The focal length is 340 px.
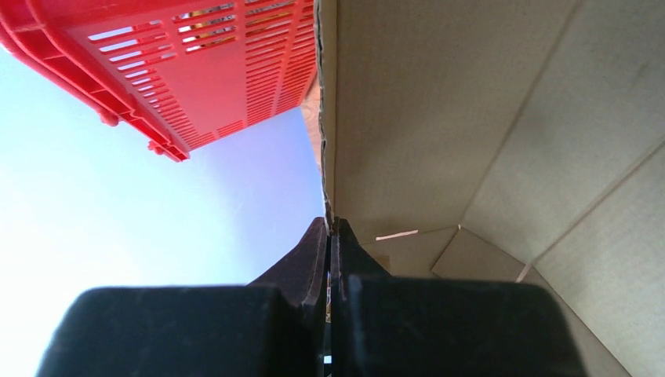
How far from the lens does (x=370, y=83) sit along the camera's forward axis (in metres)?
0.134

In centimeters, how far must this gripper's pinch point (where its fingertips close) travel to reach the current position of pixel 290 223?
59.7

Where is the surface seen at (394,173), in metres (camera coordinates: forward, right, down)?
(0.175, 0.034, -0.007)

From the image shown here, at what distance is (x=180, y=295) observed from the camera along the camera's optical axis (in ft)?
0.111

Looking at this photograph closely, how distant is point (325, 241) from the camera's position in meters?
0.112

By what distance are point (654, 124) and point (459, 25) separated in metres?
0.086

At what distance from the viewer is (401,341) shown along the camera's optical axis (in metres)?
0.031

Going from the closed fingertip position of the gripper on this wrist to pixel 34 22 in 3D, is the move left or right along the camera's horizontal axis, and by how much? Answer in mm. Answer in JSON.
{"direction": "left", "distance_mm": 143}

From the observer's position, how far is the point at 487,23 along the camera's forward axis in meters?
0.133

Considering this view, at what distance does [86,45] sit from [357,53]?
180mm

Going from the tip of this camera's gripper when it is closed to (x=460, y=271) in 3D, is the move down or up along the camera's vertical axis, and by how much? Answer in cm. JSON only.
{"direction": "down", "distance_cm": 3.6}

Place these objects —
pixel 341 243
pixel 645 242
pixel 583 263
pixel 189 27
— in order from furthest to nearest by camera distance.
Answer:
pixel 189 27
pixel 583 263
pixel 645 242
pixel 341 243

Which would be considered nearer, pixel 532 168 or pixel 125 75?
pixel 532 168

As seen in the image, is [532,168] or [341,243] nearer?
[341,243]

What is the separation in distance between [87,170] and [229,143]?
0.262m

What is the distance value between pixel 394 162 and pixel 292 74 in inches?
11.45

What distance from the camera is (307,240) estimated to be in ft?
0.370

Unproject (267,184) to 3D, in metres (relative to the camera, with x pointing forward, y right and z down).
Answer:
(0.715, -0.130, -0.003)

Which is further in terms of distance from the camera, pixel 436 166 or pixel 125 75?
pixel 125 75

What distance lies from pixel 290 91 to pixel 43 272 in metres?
0.576

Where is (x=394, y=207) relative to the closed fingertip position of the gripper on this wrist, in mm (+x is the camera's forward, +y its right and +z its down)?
(46, 44, -6)

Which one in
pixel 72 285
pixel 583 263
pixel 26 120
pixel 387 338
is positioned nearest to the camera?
pixel 387 338

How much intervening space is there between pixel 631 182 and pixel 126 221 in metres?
0.731

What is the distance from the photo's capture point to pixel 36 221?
1.994 ft

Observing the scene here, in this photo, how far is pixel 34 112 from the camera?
590 millimetres

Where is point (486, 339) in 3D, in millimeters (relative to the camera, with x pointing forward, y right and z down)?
(31, 15, 14)

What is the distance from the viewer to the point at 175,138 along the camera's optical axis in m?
0.466
